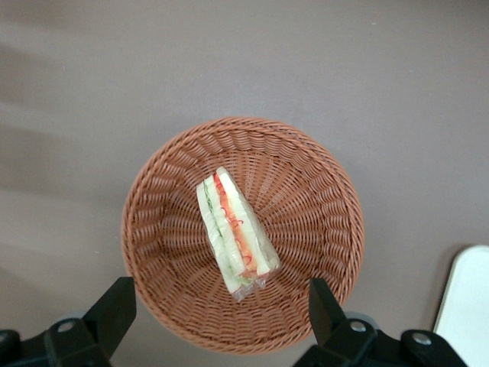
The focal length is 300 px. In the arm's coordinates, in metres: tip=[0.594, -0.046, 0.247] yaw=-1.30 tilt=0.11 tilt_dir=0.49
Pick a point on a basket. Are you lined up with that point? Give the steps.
Basket: at (298, 189)
Spot straight below the gripper: (237, 229)
Error right in the picture ~ 0.075 m
Error up in the picture ~ 0.035 m
Picture right, in the arm's axes = (cos(yaw), sin(yaw)) = (cos(-1.30), sin(-1.30)) = (0.267, -0.964)
Picture up, in the arm's axes = (-sin(yaw), cos(yaw)) = (0.964, 0.267)
Move = error right * picture right + error up * picture up = 0.075 * (0.267, -0.964) + 0.035 * (0.964, 0.267) = (0.054, -0.063) m
Target = tip + move = (0.594, -0.046) + (0.054, -0.063) = (0.648, -0.109) m
Length of the move = sqrt(0.054**2 + (-0.063)**2) = 0.083 m
Lined up (within 0.02 m)? 0.083 >= 0.02, so no
